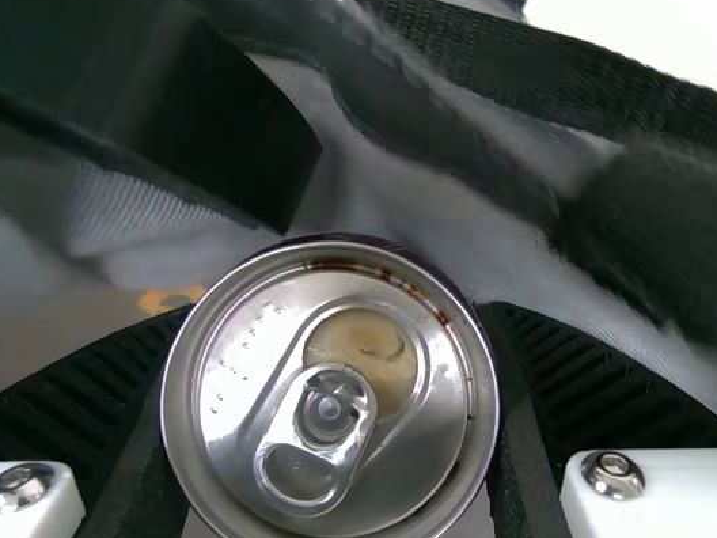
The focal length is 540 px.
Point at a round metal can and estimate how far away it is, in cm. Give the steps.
Position in the image: (329, 412)
Edge pixels: (175, 469), (486, 345)
Apparent size = sqrt((486 - 175)**2 + (469 - 345)**2) = 335 px
Real size ~ 5.2 cm
Distance = focal length * real size / apparent size = 540 * 5.2 / 335 = 8.4 cm
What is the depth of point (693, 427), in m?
0.080
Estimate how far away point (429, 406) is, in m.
0.086
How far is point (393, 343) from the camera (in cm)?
8.7
